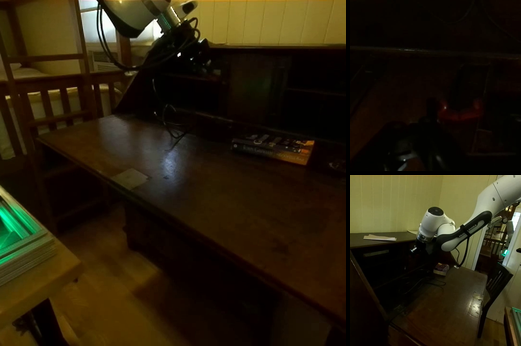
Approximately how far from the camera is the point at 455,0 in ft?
0.910

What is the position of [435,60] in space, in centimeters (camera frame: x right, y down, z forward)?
(0.0, -4.6, 36.2)

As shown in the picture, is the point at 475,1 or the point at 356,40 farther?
the point at 356,40

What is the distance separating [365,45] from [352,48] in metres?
0.038

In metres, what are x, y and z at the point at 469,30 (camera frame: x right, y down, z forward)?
(0.052, -0.085, 0.305)

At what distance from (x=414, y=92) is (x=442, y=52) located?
88 millimetres

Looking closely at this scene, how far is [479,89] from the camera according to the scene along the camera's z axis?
305mm

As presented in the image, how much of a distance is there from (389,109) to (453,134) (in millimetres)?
113

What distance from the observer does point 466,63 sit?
1.132ft

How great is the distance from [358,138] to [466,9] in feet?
0.795

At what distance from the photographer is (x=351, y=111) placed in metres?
0.319

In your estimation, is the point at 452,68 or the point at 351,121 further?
the point at 452,68

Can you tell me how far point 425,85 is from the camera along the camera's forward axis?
33.0cm

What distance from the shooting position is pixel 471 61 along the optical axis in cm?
34.2

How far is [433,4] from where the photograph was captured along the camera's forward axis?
0.954 feet

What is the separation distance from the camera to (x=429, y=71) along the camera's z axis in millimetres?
349

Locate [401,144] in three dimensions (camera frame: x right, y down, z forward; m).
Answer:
(-0.020, 0.034, 0.112)

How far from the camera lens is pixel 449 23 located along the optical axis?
0.305 m

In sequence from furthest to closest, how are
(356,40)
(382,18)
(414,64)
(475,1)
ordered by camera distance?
1. (356,40)
2. (414,64)
3. (382,18)
4. (475,1)

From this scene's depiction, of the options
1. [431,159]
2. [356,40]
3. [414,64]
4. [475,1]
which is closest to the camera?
[431,159]

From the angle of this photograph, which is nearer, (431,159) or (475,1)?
(431,159)

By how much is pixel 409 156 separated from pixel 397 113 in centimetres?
18.7
